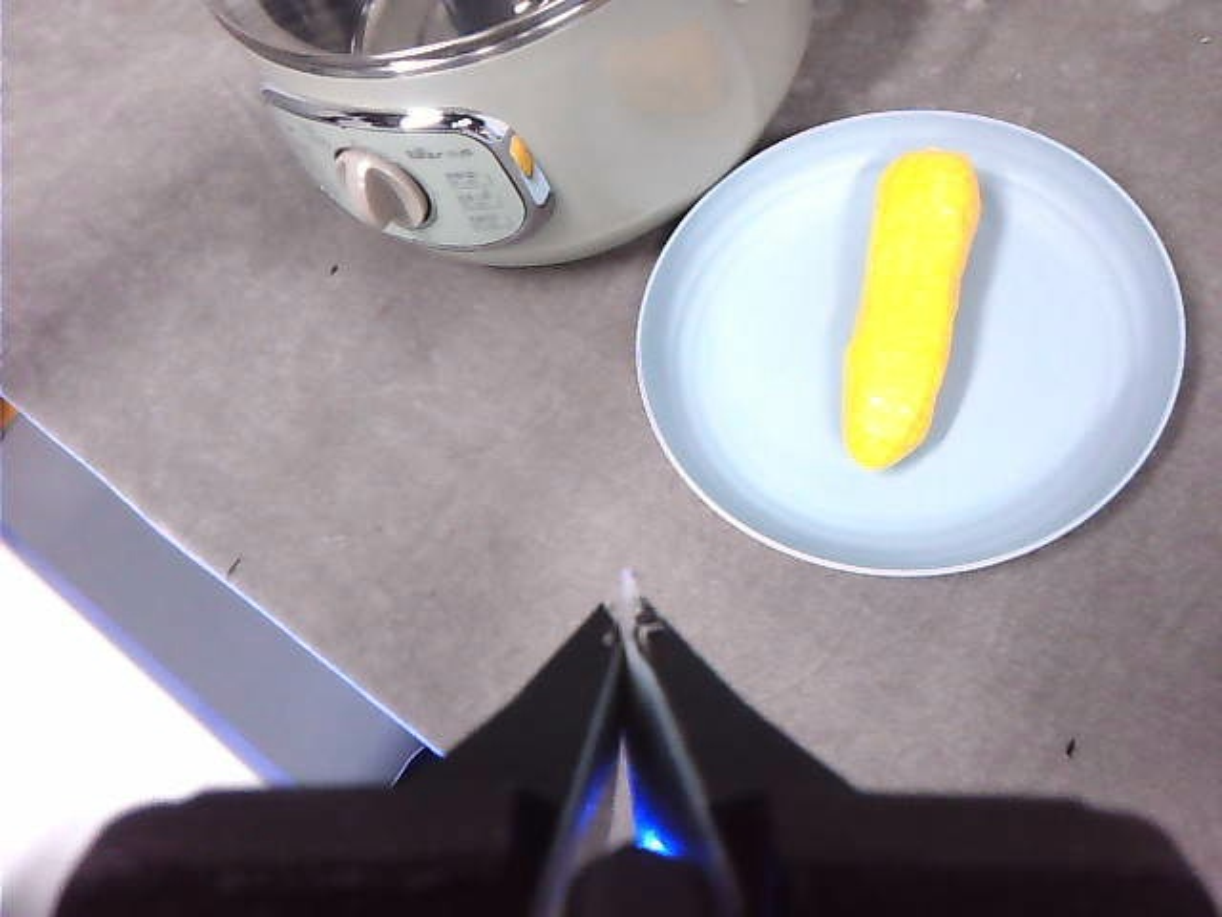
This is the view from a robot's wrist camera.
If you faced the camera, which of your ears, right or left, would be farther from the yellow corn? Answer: right
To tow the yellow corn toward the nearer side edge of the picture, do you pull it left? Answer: no
